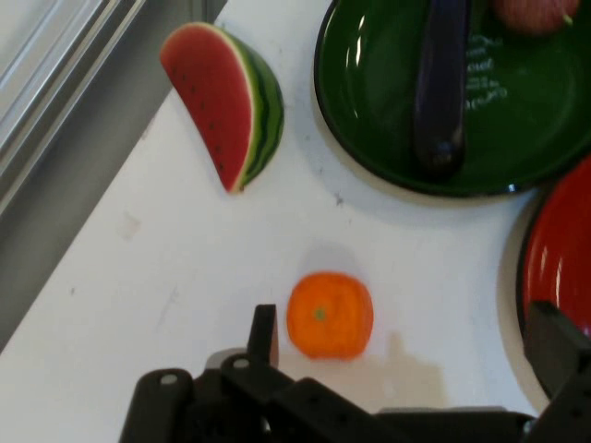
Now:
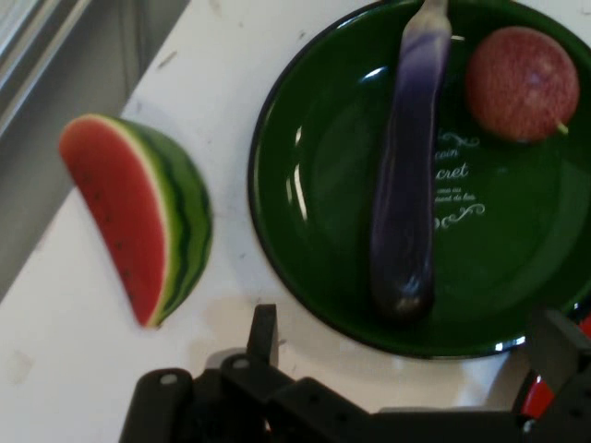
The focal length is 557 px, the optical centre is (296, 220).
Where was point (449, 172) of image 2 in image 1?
[477, 65]
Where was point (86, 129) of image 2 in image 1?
[186, 35]
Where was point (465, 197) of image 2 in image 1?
[491, 83]
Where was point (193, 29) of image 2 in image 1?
out of view
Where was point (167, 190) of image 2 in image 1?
[252, 75]
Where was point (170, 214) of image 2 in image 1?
[255, 93]
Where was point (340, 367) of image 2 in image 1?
[387, 218]
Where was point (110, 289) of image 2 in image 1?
[201, 166]
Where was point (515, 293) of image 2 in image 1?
[530, 154]
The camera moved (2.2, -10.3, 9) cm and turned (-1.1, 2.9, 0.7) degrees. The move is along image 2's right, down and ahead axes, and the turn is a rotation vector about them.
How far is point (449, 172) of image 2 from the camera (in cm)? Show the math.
Same point in image 1: (477, 65)
Lens distortion: small
Without the rotation = (477, 65) rotated by (1.1, -2.9, -0.7) degrees = (445, 54)
Parallax in y = 54 - 172 = -118 px
Pixels from centre = 54 - 220 = -166 px
Depth = (focal length * move down - pixels from centre * move ahead) / parallax = (557 * (-10.3) - (-166) * 9) / (-118) = (-5737.1 - (-1494)) / (-118) = -4243.1 / (-118) = 36.0 cm
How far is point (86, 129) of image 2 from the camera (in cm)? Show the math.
Same point in image 1: (186, 35)
Lens distortion: small
Without the rotation = (186, 35) rotated by (1.1, -2.9, -0.7) degrees = (153, 22)
Parallax in y = 22 - 129 = -107 px
Pixels from centre = 22 - 220 = -198 px
Depth = (focal length * move down - pixels from centre * move ahead) / parallax = (557 * (-10.3) - (-198) * 9) / (-107) = (-5737.1 - (-1782)) / (-107) = -3955.1 / (-107) = 37.0 cm
